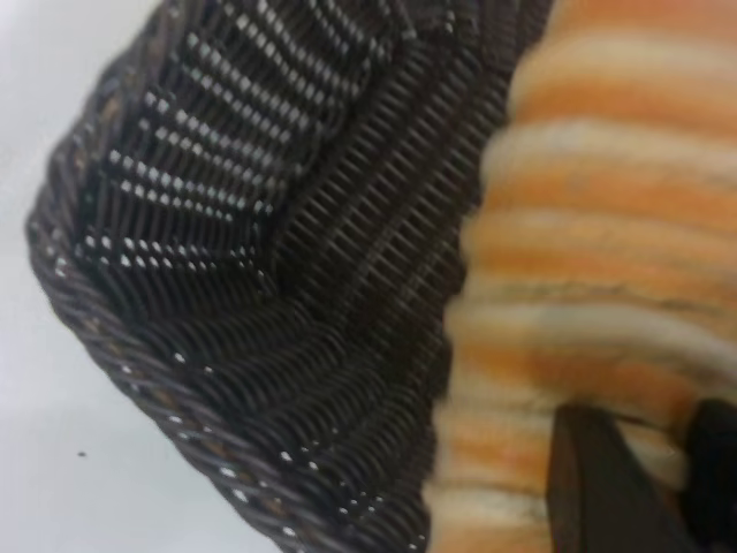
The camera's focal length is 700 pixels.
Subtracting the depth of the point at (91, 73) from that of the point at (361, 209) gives -5.2cm.
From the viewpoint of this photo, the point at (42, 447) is 34.5cm away.
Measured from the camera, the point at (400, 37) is 32.6cm away.
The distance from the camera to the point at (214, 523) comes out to 31.2cm.
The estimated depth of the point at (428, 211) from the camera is 31.0cm.
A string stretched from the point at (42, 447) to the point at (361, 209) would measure 19.4cm.
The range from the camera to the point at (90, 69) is 37.3cm.
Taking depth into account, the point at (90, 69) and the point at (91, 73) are 0.2cm apart.
